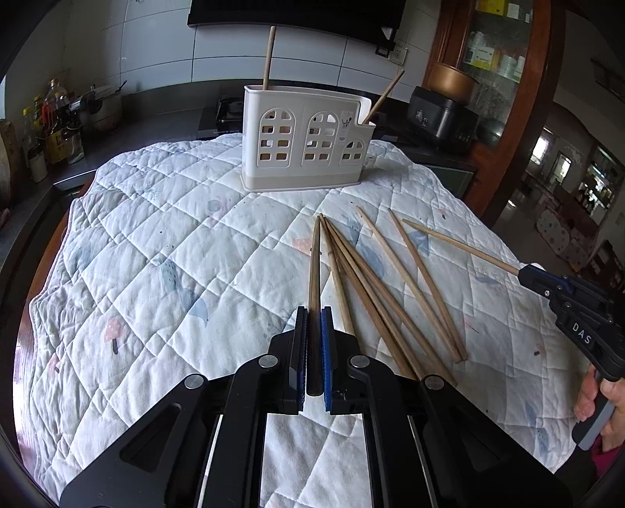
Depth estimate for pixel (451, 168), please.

About 83.9 cm.

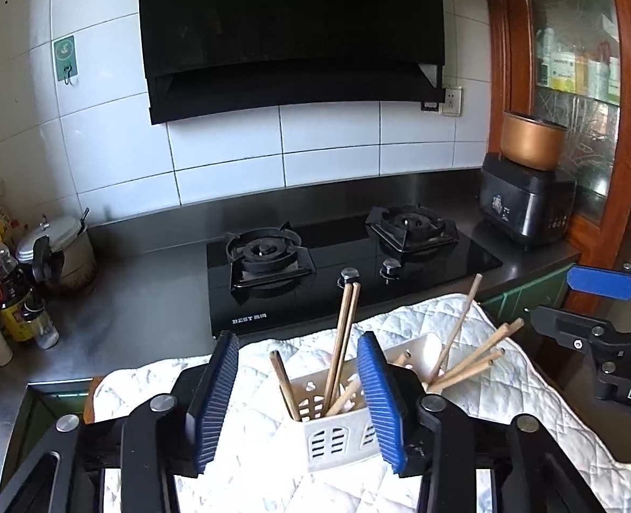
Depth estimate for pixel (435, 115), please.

About 106.9 cm.

